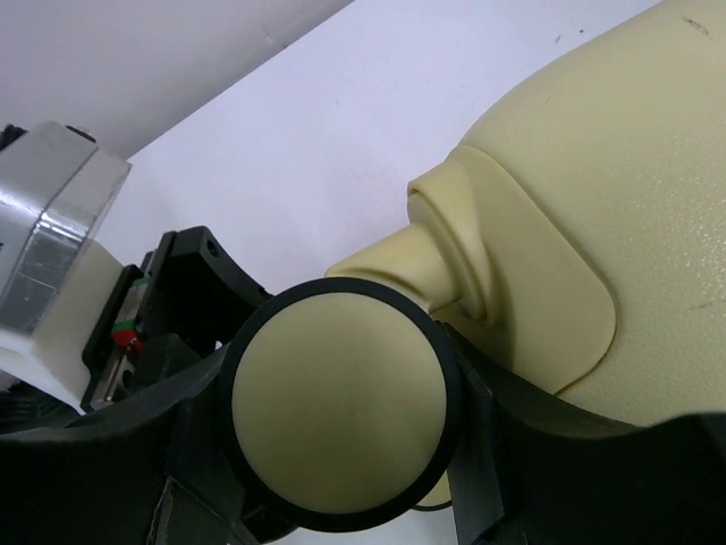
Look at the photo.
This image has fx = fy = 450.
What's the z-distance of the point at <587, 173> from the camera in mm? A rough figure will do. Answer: 101
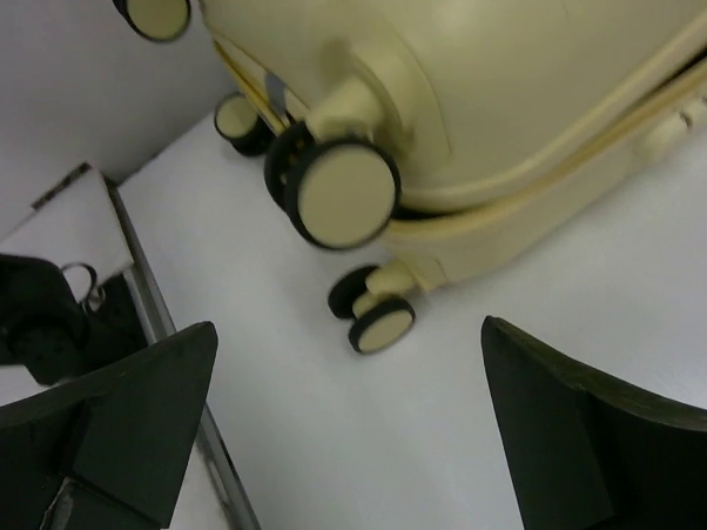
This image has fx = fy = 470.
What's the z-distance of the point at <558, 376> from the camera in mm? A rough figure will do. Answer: 94
